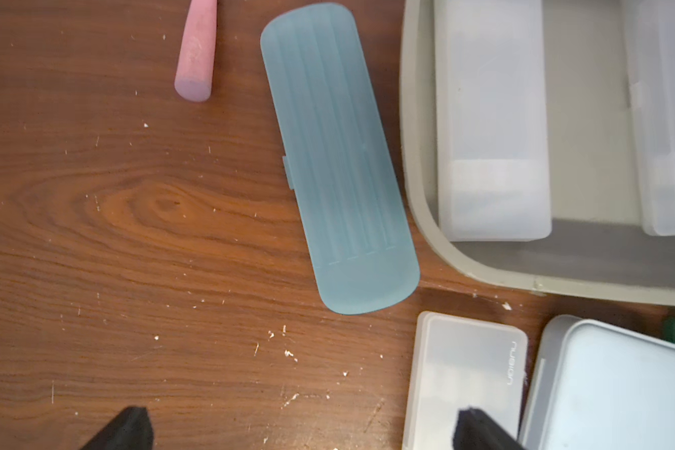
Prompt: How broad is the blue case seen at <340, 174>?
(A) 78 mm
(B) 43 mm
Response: A

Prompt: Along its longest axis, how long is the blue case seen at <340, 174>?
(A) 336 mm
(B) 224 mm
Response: B

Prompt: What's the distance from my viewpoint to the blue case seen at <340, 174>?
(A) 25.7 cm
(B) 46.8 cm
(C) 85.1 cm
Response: A

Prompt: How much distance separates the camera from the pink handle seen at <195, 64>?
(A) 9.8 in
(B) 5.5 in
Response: A

